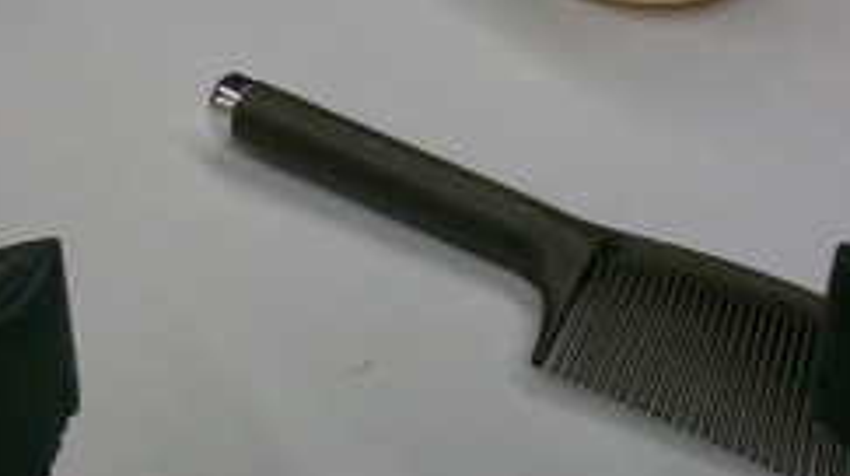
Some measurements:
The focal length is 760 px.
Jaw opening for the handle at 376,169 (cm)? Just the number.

1.9

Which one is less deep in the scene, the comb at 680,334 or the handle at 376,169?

comb

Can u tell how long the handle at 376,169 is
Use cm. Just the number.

11.1

